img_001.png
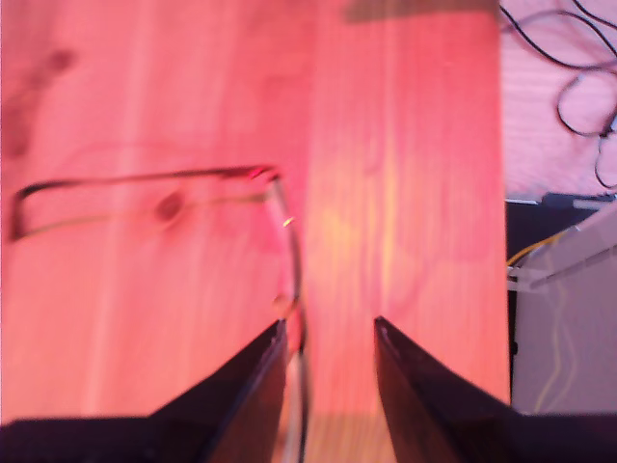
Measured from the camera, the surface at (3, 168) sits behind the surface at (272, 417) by 10.9 cm.
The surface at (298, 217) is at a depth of 19.8 cm.
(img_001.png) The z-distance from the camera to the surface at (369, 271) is 19.0 cm.
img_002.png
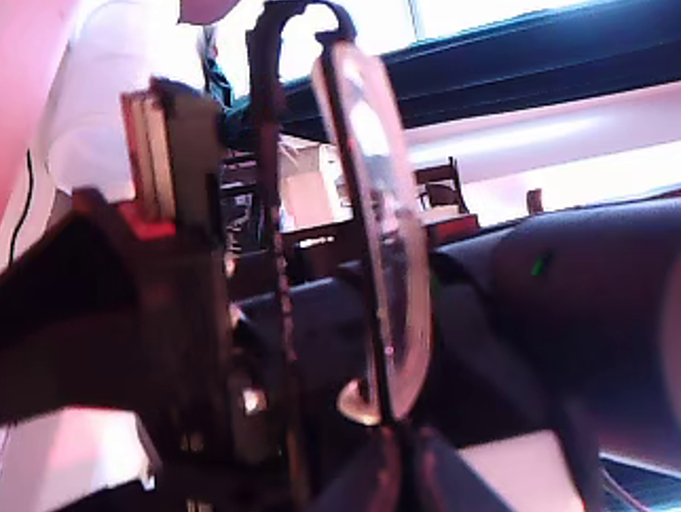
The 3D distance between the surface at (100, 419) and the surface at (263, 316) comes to 23.1 cm.
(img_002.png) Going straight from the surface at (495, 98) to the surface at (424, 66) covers 36.9 cm.
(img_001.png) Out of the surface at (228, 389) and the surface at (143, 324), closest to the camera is the surface at (228, 389).
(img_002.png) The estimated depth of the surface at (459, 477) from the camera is 11.4 cm.
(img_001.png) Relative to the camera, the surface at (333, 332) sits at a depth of 18.7 cm.
